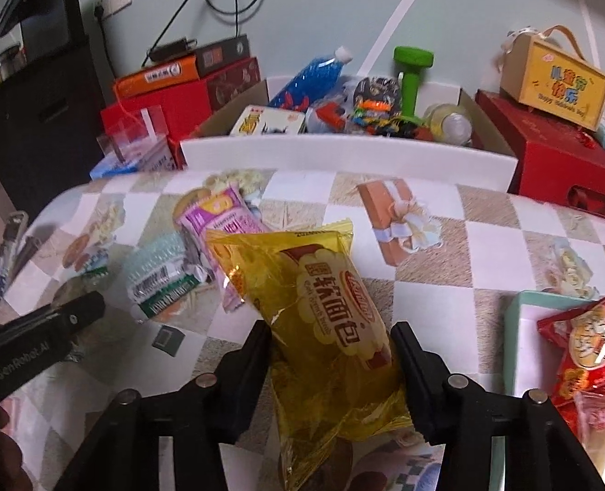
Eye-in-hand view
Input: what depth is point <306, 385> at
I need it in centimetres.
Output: 9.0cm.
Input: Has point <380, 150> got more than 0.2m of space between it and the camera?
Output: Yep.
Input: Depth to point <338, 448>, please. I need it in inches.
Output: 4.9in.
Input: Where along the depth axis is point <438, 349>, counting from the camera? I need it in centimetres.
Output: 15.7cm.
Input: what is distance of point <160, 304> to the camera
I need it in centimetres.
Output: 19.5cm.
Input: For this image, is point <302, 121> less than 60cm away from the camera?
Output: Yep.
